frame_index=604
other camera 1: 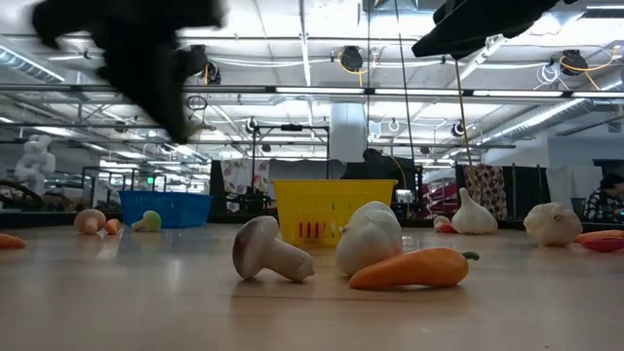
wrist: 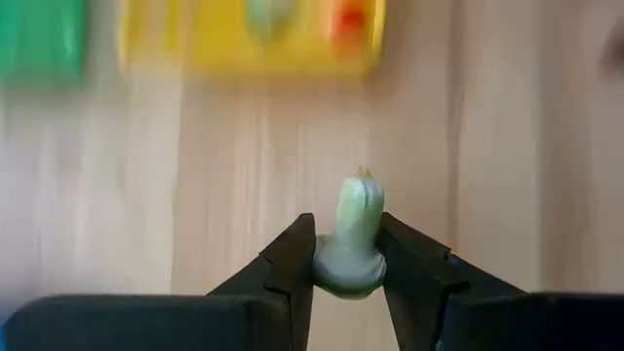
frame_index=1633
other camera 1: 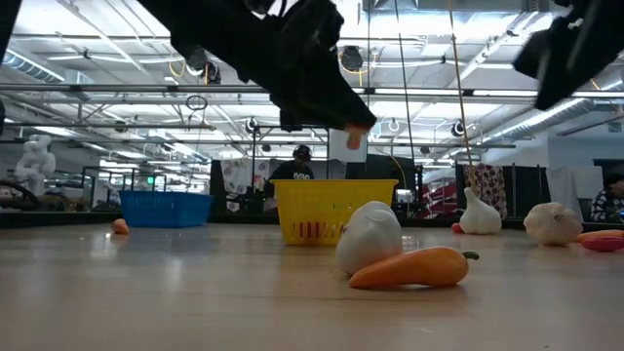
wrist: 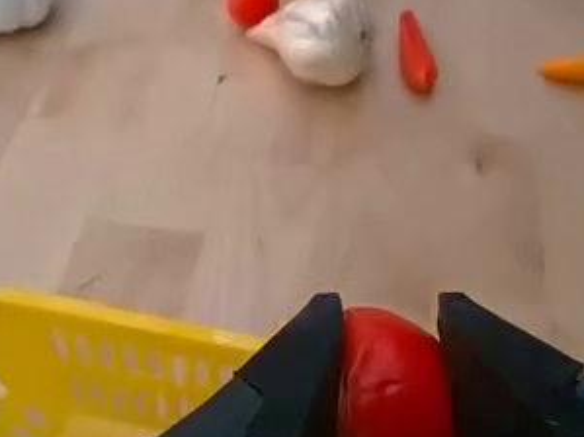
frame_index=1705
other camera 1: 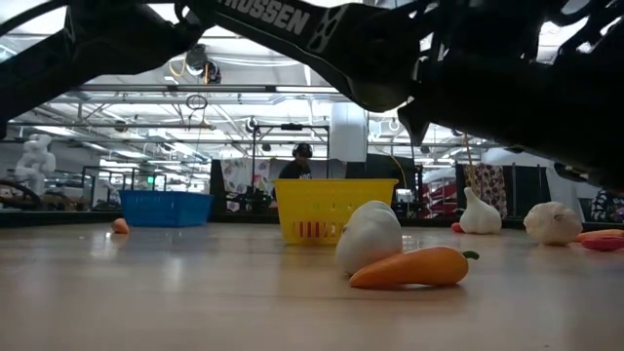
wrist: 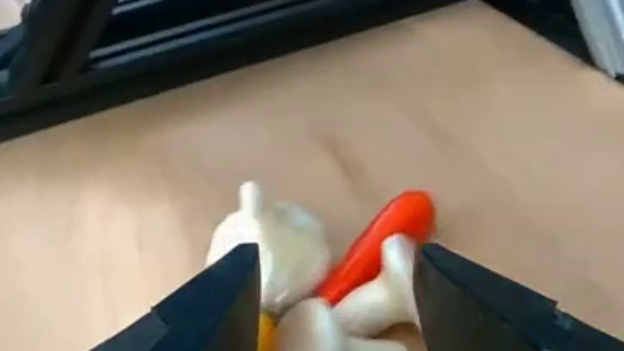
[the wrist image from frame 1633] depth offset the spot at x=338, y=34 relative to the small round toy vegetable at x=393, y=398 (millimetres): 195
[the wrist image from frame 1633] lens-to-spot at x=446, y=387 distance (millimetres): 93
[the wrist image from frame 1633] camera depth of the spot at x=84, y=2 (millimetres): 347
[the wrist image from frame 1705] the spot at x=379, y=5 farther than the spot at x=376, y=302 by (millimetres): 133
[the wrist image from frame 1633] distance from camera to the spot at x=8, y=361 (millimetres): 181
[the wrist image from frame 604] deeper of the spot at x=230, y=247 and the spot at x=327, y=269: spot at x=230, y=247
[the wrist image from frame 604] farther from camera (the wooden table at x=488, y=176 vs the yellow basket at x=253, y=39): yellow basket
